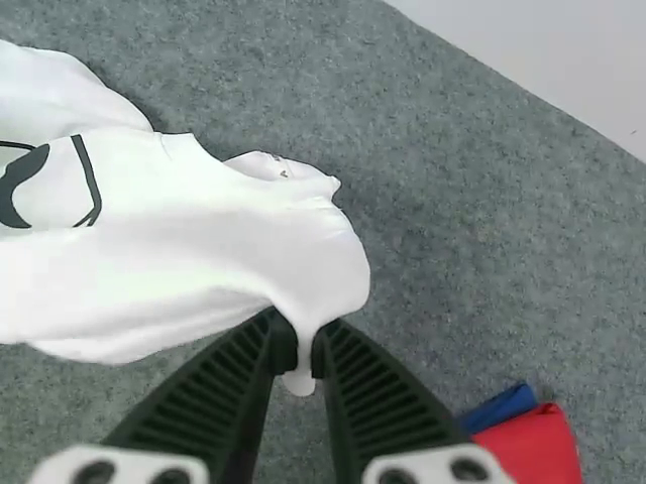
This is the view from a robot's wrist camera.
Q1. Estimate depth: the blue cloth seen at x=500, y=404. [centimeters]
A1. 35.3 cm

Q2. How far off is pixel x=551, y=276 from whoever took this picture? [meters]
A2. 0.397 m

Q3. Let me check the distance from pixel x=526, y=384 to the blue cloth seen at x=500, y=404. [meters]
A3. 0.031 m

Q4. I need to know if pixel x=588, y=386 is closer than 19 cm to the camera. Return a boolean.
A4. False

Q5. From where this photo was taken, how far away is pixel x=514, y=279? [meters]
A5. 0.383 m

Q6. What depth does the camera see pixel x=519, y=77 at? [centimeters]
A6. 40.5 cm

